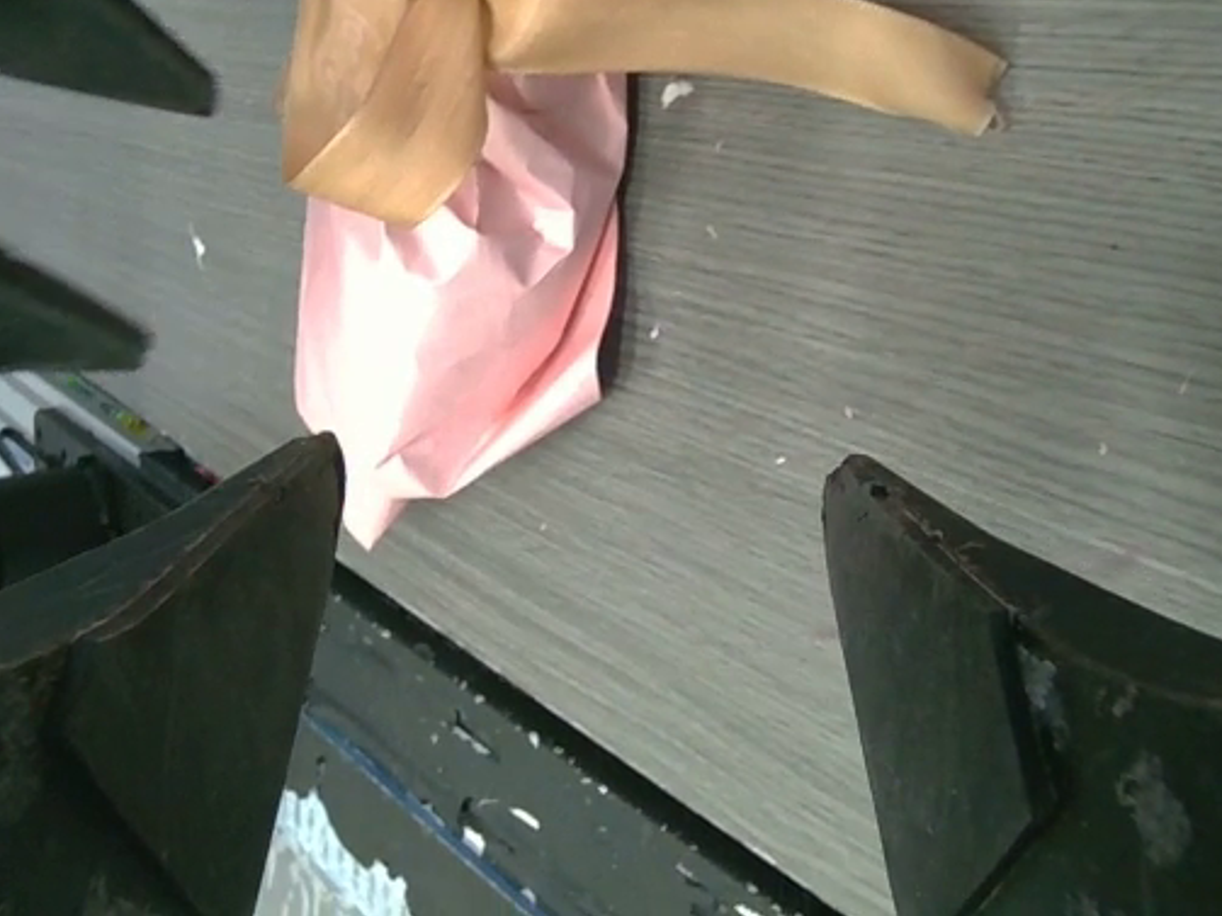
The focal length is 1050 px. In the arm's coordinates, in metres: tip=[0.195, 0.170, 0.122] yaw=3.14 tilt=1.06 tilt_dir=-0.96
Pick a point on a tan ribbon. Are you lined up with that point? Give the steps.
Tan ribbon: pixel (423, 15)
Where the gripper would land if lowered vertically: (948, 389)
Offset right in the picture ≈ -0.072 m
Offset up in the picture ≈ 0.077 m
Picture right, in the arm's axes = (cos(yaw), sin(yaw)) = (cos(3.14), sin(3.14)) = (-1.000, 0.002)
Picture up, in the arm's axes = (-sin(yaw), cos(yaw)) = (-0.002, -1.000)
Move = offset right * picture right + offset up * picture up = -0.072 * (-1.000, 0.002) + 0.077 * (-0.002, -1.000) = (0.072, -0.077) m
Target = tip + move = (0.195, 0.170) + (0.072, -0.077) = (0.267, 0.093) m
Length of the move = sqrt(0.072^2 + (-0.077)^2) = 0.105 m
Lined up (within 0.02 m)? 0.105 >= 0.02, so no
